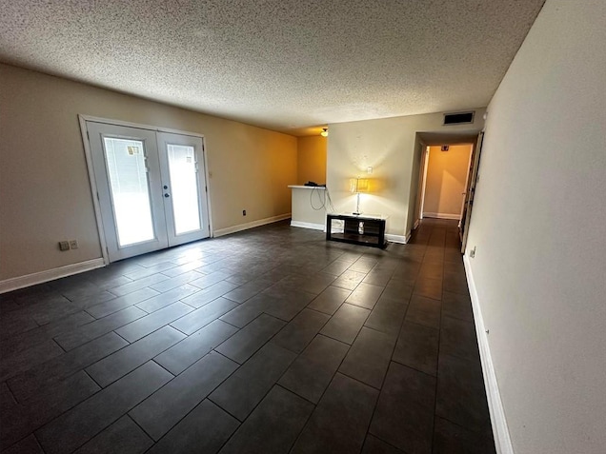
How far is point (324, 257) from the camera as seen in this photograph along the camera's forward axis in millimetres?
4009

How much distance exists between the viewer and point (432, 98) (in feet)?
11.4

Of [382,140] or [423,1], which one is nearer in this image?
[423,1]

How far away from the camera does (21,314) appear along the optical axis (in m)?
2.34

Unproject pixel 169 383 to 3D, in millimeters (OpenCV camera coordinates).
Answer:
(-885, 1033, 1598)

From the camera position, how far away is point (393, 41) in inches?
79.7

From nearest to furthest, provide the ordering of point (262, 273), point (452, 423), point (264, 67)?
point (452, 423)
point (264, 67)
point (262, 273)

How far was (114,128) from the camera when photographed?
346cm

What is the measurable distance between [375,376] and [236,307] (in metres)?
1.46

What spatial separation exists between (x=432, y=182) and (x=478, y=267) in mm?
5588

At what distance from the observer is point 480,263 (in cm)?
262

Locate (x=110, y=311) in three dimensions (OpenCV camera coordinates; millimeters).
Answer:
(-1925, 846, 2410)

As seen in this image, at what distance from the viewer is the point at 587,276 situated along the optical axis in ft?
2.50

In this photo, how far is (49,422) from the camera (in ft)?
4.41

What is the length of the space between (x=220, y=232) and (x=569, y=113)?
532cm

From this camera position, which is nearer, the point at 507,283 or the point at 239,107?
the point at 507,283

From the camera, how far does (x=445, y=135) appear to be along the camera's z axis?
15.6ft

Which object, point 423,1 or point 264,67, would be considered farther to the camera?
point 264,67

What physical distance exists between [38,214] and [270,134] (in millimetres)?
4745

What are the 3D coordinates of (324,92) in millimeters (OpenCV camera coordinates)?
(296, -1858, 3332)

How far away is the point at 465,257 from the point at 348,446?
3.60 meters

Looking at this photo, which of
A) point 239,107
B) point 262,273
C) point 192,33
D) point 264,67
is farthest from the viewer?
point 239,107

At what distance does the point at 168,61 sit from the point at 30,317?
9.30 feet
